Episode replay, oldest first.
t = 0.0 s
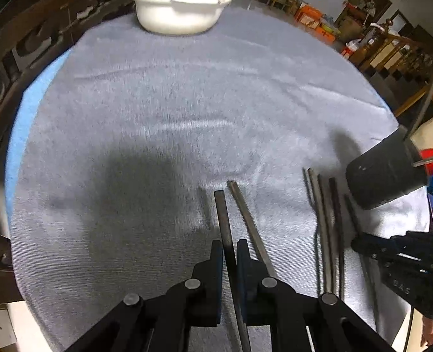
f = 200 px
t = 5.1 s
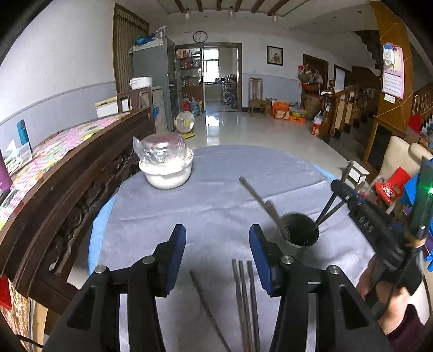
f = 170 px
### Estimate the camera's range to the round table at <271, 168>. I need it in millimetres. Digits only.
614

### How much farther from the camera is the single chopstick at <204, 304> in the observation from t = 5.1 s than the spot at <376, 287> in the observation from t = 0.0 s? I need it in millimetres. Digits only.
81

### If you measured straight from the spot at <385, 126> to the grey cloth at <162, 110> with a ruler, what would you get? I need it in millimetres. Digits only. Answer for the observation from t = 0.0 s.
506

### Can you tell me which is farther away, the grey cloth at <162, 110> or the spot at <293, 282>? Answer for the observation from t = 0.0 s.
grey cloth at <162, 110>

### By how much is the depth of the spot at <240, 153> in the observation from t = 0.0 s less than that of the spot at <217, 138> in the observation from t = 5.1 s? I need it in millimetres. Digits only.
2419

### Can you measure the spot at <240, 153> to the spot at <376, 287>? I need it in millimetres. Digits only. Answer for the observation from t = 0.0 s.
251

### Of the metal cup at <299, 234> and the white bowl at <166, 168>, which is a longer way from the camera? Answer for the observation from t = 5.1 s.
white bowl

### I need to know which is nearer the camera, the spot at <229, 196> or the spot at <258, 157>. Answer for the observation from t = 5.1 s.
spot at <229, 196>

